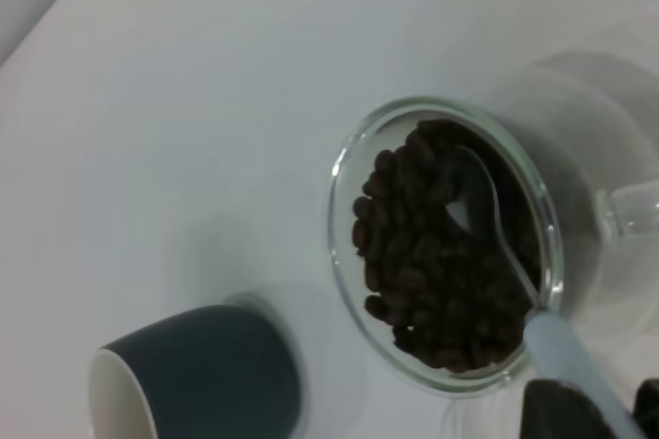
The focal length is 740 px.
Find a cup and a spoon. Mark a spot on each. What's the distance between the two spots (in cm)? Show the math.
Cup: at (194, 399), depth ≈ 35.1 cm
Spoon: at (473, 210), depth ≈ 21.4 cm
Gap across the image ≈ 13.3 cm
Depth gap = 35.1 − 21.4 = 13.7 cm
Distance = √(gap across the image² + depth gap²) = √(13.3² + 13.7²) = 19.1 cm
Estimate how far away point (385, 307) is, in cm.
23.8
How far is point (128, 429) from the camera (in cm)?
38.9
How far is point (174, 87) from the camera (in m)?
0.44
